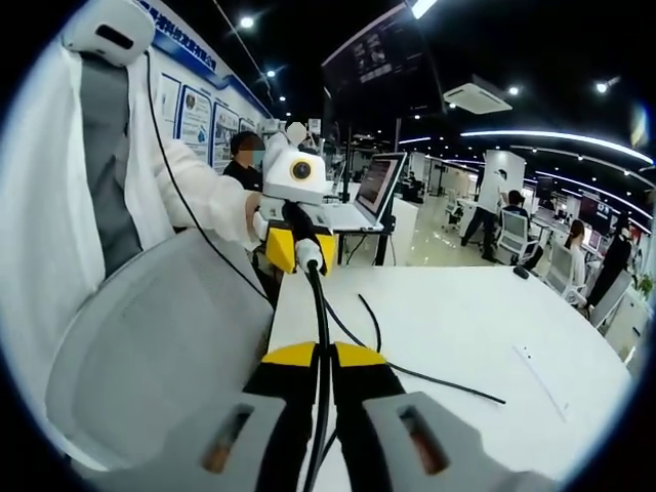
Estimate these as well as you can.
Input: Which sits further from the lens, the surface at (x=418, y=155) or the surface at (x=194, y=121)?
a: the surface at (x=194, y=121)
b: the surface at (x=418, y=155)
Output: b
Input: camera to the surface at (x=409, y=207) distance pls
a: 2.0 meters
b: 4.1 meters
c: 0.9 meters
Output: a
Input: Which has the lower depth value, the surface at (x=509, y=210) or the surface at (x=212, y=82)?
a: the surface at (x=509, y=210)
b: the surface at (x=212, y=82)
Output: b
